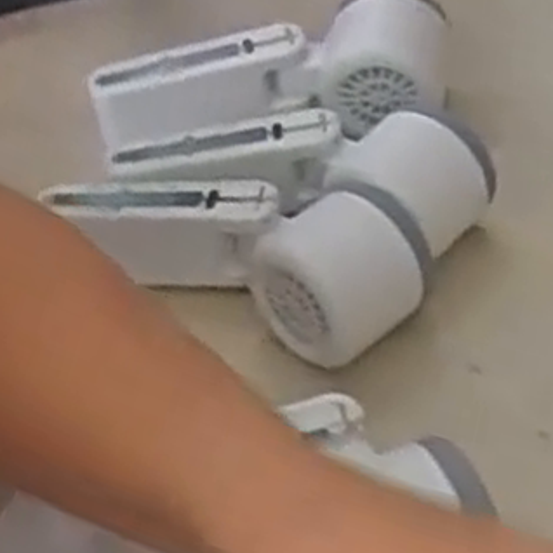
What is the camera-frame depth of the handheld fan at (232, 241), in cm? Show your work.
Opposite edges: (52, 186), (378, 341)
Actual size across the view ≈ 15.1 cm
Apparent size = √((378 - 52)² + (341 - 186)²) = 361 px
Focal length ≈ 1280 px
Depth = focal length · actual size / apparent size = 1280 · 15.1 / 361 = 53.5 cm
